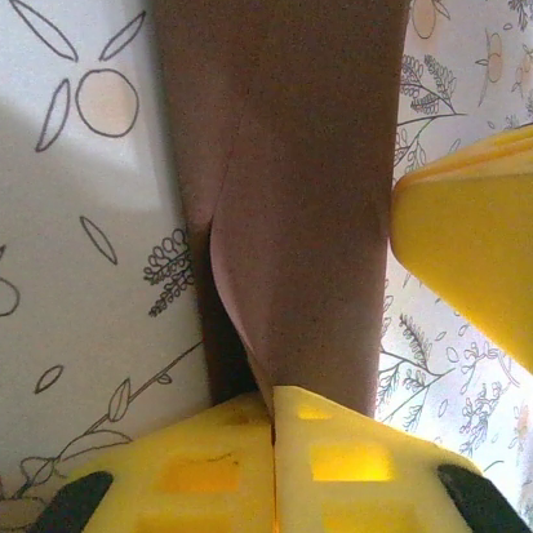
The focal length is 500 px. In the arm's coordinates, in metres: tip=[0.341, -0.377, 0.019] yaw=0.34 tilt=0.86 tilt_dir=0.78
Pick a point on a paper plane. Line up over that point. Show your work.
Paper plane: pixel (298, 177)
Going straight down, the gripper lands at: (257, 406)
Offset right in the picture ≈ 0.007 m
Offset up in the picture ≈ 0.044 m
Picture right, in the arm's axes = (cos(yaw), sin(yaw)) = (cos(0.34), sin(0.34)) = (0.943, 0.333)
Picture up, in the arm's axes = (-sin(yaw), cos(yaw)) = (-0.333, 0.943)
Move = offset right × picture right + offset up × picture up = 0.007 × (0.943, 0.333) + 0.044 × (-0.333, 0.943) = (-0.008, 0.044) m
Target = tip + move = (0.341, -0.377) + (-0.008, 0.044) = (0.333, -0.333) m
Length of the move = √((-0.008)² + 0.044²) = 0.045 m
Already lined up (within 0.02 m)? 0.045 ≥ 0.02, so no
